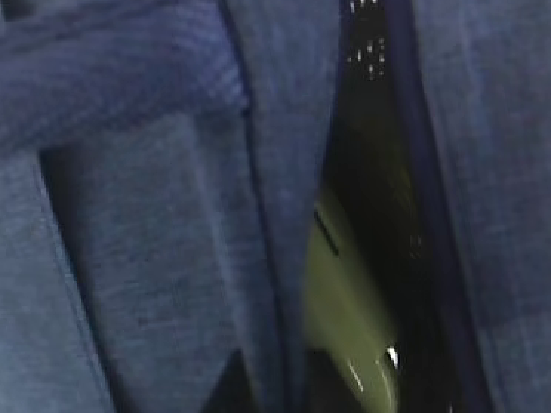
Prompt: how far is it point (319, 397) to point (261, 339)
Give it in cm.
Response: 1.2

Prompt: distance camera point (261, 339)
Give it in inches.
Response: 4.1

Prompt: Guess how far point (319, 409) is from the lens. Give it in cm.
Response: 9.5

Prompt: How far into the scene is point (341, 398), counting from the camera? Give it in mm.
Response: 98

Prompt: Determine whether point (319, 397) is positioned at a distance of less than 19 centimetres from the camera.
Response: Yep.

